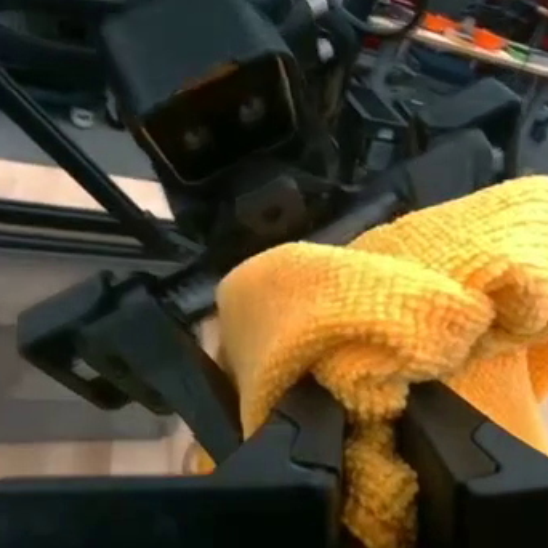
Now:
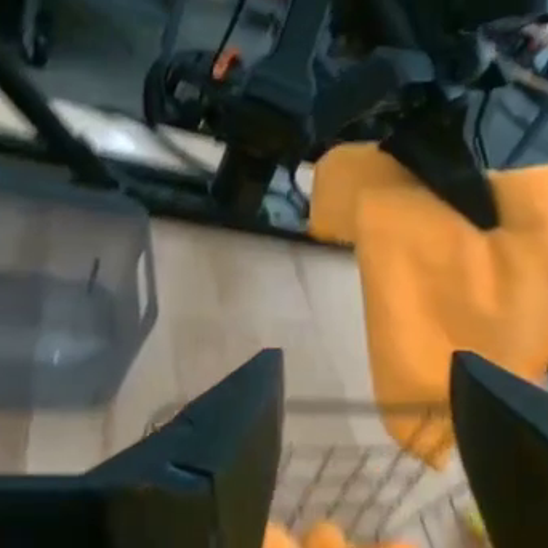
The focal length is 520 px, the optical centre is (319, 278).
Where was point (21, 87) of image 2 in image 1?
[98, 181]
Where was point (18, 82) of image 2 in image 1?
[95, 178]
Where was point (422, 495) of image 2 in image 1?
hidden
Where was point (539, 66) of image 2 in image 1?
out of view
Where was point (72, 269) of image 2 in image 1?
hidden
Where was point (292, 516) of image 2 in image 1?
hidden
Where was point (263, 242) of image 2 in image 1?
hidden
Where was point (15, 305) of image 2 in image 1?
hidden
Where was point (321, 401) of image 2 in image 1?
hidden
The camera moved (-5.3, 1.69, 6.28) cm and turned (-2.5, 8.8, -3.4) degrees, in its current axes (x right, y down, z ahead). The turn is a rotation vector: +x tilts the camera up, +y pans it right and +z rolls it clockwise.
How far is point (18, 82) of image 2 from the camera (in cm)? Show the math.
Match in image 1: (95, 178)
Lens distortion: small
With the camera's turn undone = (95, 178) rotated by (2.5, -8.8, 3.4) degrees = (-2, 128)
Shift in y = 128 − 82 = 46 px
Pixels from centre = 128 − 278 = -150 px
Depth = (focal length × move down − pixels from centre × move ahead) ÷ shift = (520 × 1.69 − (-150) × 6.28) ÷ 46 = (878.8 − (-942)) ÷ 46 = 1820.8 ÷ 46 = 39.6 cm
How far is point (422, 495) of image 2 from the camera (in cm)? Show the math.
Match in image 1: hidden, so can't triangulate
Depth ≈ 40.2 cm
